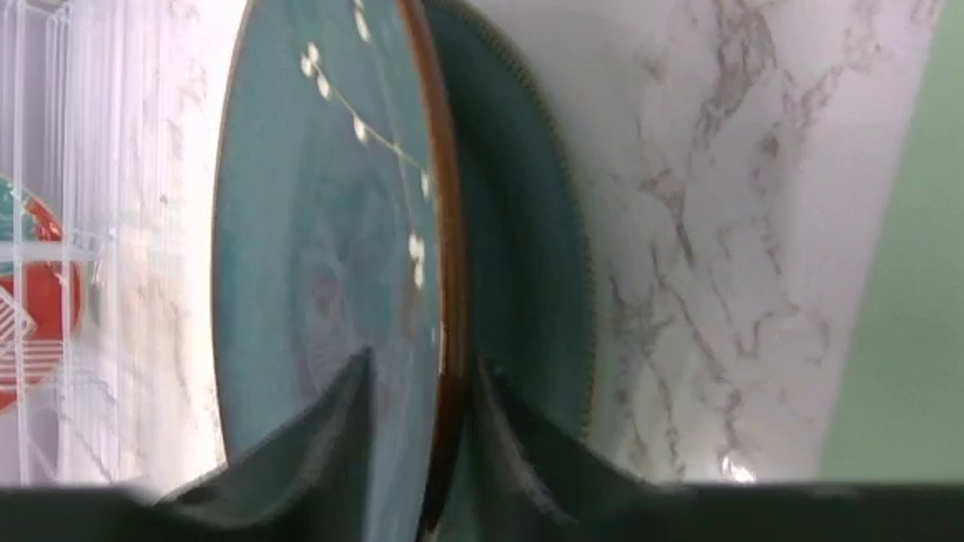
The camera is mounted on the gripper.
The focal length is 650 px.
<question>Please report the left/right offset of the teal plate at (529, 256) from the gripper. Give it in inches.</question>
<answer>Right 1.1 in.</answer>
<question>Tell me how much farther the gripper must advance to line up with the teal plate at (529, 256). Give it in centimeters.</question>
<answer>2.9 cm.</answer>
